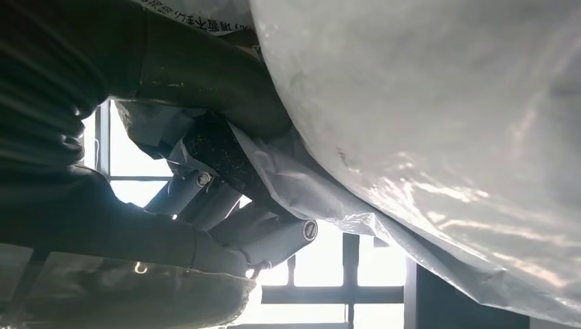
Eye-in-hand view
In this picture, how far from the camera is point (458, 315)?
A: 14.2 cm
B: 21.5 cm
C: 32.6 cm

C: 32.6 cm

